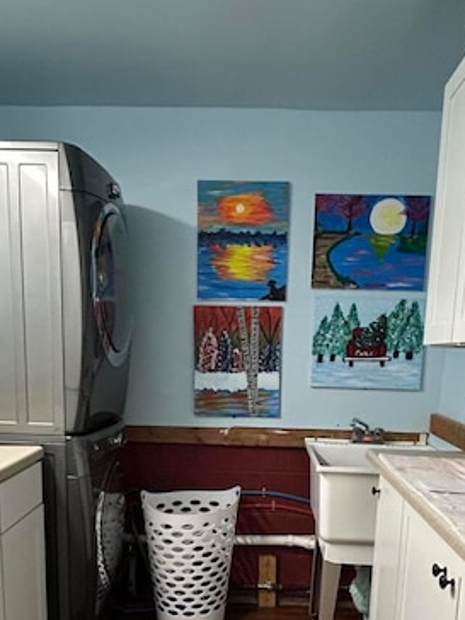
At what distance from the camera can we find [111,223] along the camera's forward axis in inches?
93.3

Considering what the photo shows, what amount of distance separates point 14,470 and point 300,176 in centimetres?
180

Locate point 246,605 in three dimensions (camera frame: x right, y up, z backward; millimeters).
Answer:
(63, -1411, -2600)

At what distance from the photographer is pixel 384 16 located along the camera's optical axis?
2099mm

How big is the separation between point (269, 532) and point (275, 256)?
4.16 ft

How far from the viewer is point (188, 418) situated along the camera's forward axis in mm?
2779

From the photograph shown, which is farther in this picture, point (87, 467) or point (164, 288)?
point (164, 288)

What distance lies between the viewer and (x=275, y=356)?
278 centimetres

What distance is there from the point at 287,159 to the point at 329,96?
29 cm

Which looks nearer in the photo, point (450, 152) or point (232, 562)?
point (450, 152)

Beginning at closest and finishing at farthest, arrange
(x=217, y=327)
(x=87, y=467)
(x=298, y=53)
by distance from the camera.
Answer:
(x=87, y=467)
(x=298, y=53)
(x=217, y=327)

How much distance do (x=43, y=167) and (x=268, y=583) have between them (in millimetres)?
1952

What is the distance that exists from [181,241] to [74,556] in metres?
1.48

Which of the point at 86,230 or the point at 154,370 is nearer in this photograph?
the point at 86,230

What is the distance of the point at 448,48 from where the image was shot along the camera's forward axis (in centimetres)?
228

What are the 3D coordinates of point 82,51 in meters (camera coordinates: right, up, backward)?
(-0.52, 0.84, -2.41)

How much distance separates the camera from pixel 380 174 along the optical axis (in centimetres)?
284

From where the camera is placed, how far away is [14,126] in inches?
115

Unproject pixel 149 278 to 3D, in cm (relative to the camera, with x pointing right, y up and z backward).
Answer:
(-38, 10, -283)

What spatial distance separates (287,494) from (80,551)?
1.10m

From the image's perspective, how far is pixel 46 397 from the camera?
6.57 feet

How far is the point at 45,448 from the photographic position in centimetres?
198

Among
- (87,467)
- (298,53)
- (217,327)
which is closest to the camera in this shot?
(87,467)
